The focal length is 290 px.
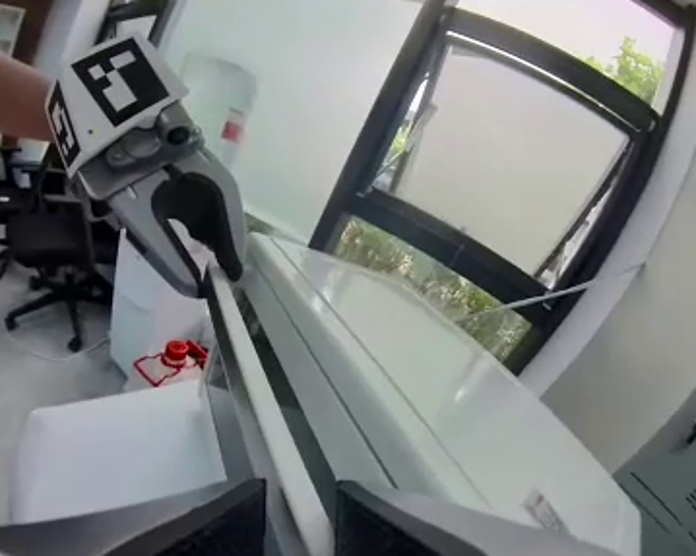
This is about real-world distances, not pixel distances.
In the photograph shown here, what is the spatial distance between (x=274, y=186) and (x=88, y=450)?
1308 millimetres

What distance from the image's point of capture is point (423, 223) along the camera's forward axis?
1.126 meters

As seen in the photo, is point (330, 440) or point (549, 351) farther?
point (549, 351)

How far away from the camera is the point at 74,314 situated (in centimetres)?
103.5

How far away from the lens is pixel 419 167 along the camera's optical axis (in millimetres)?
1258

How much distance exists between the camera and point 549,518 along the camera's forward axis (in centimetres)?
10.9

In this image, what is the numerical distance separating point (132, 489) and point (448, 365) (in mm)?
341

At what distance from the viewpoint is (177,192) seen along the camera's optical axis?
9.19 inches

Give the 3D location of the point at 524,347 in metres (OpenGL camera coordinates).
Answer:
(0.668, -0.234, -1.026)

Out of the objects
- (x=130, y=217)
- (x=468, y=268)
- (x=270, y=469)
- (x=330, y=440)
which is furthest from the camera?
(x=468, y=268)

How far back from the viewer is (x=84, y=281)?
3.820 ft

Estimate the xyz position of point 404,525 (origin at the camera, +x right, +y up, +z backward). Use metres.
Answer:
(0.016, -0.058, -0.056)

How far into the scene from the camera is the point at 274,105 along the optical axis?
131.9cm

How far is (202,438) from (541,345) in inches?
43.32

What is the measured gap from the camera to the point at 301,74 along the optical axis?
126.0cm

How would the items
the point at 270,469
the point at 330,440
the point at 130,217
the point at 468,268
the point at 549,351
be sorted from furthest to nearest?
1. the point at 468,268
2. the point at 549,351
3. the point at 130,217
4. the point at 330,440
5. the point at 270,469

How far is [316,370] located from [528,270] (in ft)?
4.267

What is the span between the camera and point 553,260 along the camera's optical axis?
1.139m

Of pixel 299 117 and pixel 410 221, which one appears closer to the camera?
pixel 410 221

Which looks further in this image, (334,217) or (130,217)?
(334,217)

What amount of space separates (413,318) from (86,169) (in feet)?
0.904

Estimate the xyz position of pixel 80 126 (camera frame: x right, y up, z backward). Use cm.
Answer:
(-15.3, 10.2, -13.0)

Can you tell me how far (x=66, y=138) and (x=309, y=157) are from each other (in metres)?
1.217
